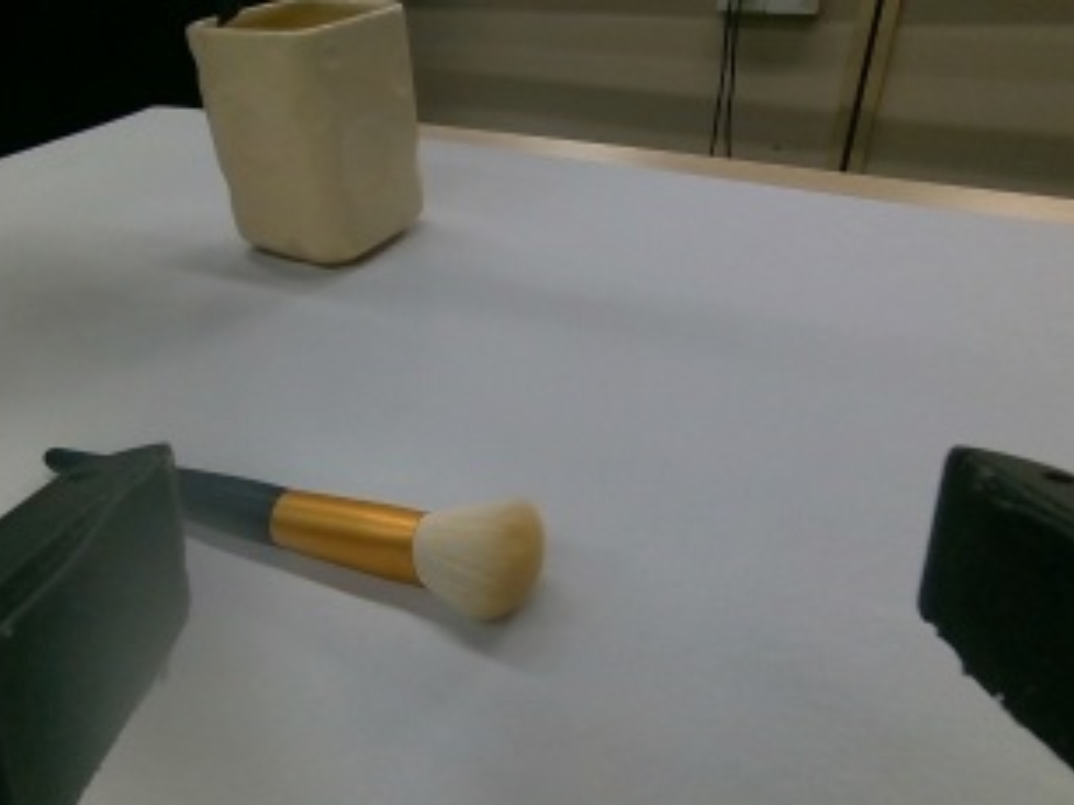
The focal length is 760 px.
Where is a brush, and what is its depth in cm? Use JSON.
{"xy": [463, 551], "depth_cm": 18.5}
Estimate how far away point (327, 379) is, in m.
0.295
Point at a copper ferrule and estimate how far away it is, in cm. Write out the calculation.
Location: (351, 533)
Opposite edges: (341, 562), (357, 501)
Size in pixels = sqrt((357 - 341)**2 + (562 - 501)**2) = 63 px
Physical size ~ 1.7 cm
Depth = focal length * physical size / size in pixels = 760 * 1.7 / 63 = 20.5 cm
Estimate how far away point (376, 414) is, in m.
0.274
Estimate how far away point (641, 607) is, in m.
0.197
